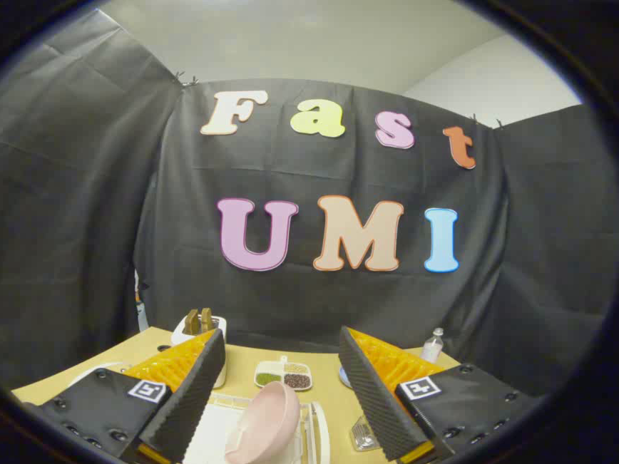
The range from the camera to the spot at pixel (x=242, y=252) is 915 millimetres.
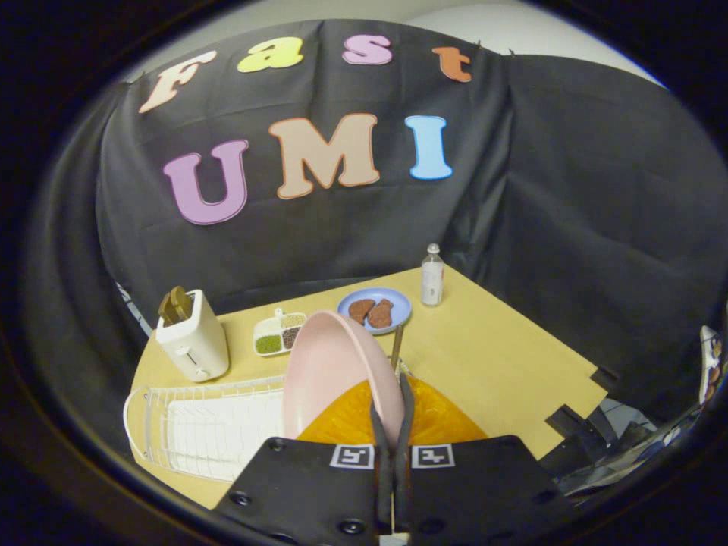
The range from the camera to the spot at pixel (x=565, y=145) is 655 millimetres.
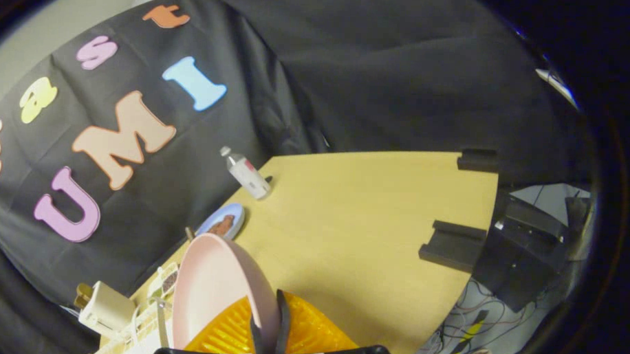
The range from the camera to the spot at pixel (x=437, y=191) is 345 millimetres.
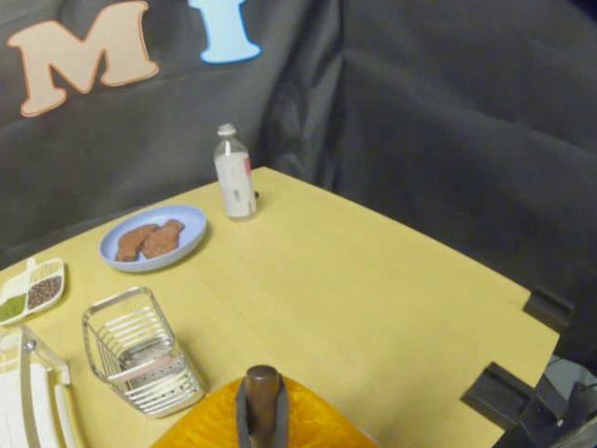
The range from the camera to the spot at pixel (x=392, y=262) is 461 millimetres.
